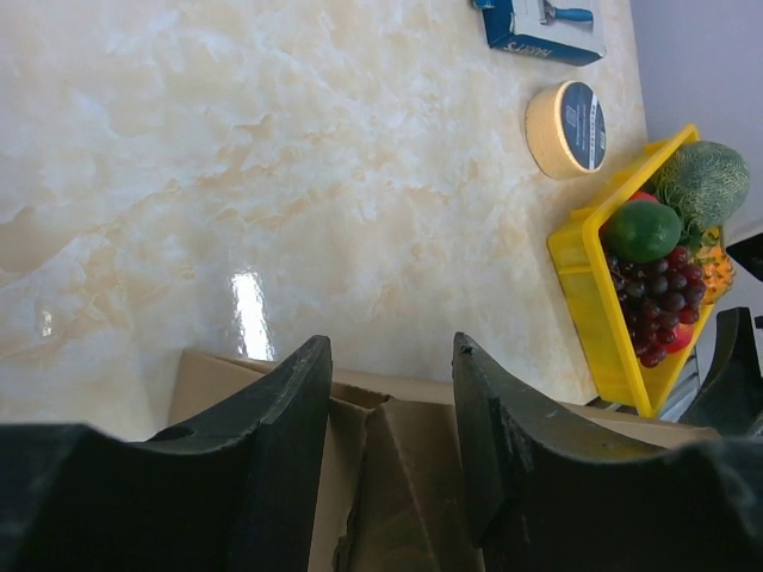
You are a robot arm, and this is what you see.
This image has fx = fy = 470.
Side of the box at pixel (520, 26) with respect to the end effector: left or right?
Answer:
right
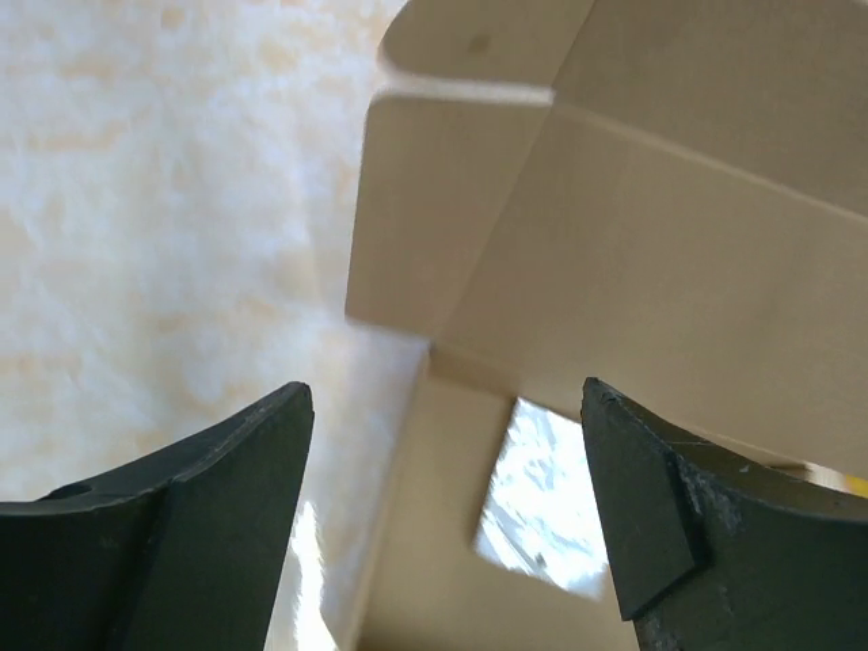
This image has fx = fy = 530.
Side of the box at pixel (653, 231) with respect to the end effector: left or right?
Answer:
right
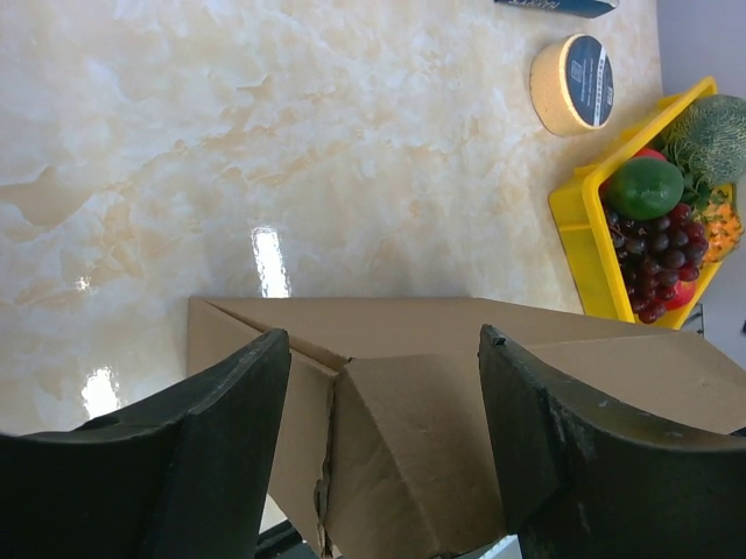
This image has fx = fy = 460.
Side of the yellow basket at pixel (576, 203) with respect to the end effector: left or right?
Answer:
right
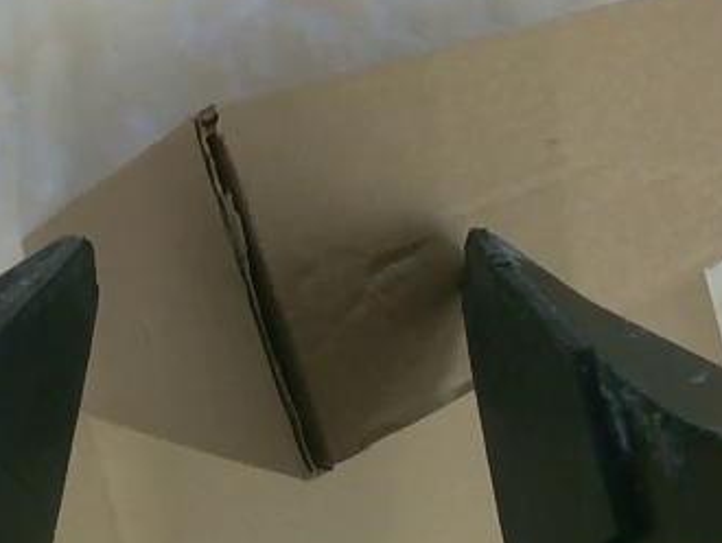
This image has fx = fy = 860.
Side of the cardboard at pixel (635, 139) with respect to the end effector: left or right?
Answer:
right
